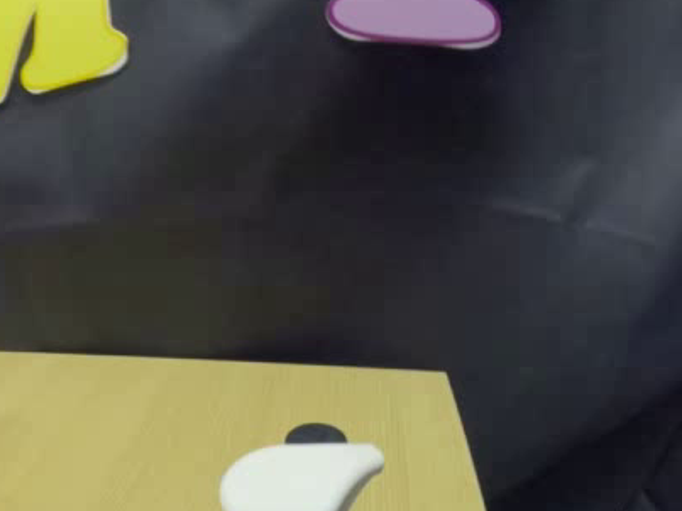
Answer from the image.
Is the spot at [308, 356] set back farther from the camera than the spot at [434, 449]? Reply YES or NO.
YES

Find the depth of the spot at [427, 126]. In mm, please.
584

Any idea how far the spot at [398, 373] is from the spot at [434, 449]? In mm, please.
149

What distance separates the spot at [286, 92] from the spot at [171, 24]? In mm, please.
159

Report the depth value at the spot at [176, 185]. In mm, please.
611

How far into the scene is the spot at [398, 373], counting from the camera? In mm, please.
601

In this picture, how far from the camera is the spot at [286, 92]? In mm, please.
573

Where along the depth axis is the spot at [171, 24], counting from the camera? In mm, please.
554

